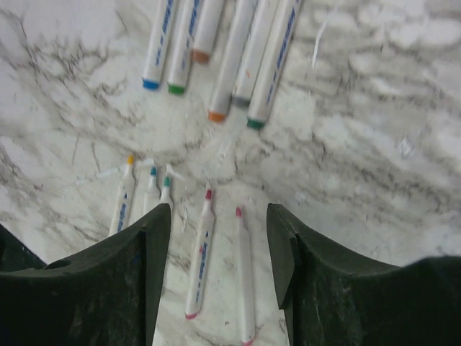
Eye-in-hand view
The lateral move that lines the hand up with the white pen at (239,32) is 1.3 centimetres right.
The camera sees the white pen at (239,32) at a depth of 17.4 centimetres.
